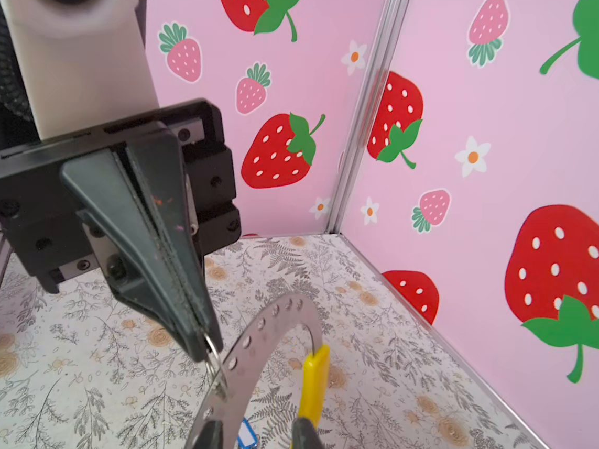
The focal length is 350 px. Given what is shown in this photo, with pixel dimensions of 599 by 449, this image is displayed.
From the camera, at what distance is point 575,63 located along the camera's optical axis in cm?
52.7

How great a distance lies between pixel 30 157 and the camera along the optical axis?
12.2 centimetres

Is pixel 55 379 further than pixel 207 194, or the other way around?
pixel 55 379

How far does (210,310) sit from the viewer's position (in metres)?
0.104

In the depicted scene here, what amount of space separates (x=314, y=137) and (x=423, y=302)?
413 mm

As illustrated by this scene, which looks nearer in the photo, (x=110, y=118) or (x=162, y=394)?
(x=110, y=118)

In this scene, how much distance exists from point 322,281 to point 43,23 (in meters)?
0.672

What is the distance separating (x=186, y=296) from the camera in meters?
0.105

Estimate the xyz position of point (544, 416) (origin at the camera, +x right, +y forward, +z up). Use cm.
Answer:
(35.3, 55.3, -26.5)

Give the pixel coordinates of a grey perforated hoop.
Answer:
(272,325)

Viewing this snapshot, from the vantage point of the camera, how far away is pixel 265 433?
1.405 ft

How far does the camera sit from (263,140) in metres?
0.787

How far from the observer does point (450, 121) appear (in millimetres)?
689

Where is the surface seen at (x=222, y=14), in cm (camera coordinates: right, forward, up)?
(-14.4, 64.1, 35.4)

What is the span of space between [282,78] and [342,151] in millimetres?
235

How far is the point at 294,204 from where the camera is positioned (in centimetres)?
90.2

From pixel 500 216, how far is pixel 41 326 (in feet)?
2.389

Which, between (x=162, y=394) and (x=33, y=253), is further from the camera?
(x=162, y=394)
